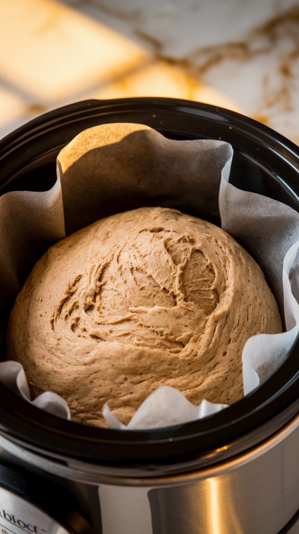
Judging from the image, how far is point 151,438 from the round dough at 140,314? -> 12.5 centimeters
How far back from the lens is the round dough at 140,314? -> 71.4 centimeters
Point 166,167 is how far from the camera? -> 79.6 centimeters
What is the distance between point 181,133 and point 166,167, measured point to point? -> 3.8 centimeters
